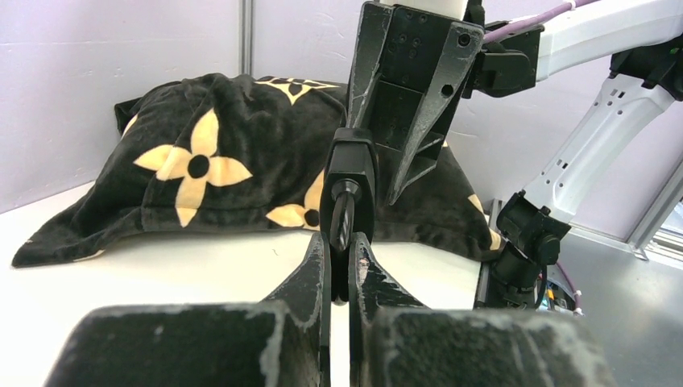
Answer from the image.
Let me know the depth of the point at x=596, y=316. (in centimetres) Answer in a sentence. The distance between the lens and the point at x=596, y=316 is 53.5 centimetres.
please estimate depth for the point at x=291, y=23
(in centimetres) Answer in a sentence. The point at x=291, y=23 appears at a camera distance of 87.6 centimetres.
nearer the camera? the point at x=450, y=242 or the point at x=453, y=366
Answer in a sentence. Of the point at x=450, y=242 and the point at x=453, y=366, the lower depth value goes to the point at x=453, y=366.
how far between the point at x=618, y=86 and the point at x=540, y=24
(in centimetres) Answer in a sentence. The 3D distance between the point at x=618, y=86 and the point at x=540, y=24 comes to 18.0 centimetres.
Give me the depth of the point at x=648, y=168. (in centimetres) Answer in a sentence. From where the picture was taken, the point at x=648, y=168 is about 69.4 centimetres away.
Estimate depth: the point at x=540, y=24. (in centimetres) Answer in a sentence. The point at x=540, y=24 has a depth from the camera of 33.5 centimetres.
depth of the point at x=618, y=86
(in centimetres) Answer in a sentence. Measured from the camera, the point at x=618, y=86 is 42.9 centimetres away.
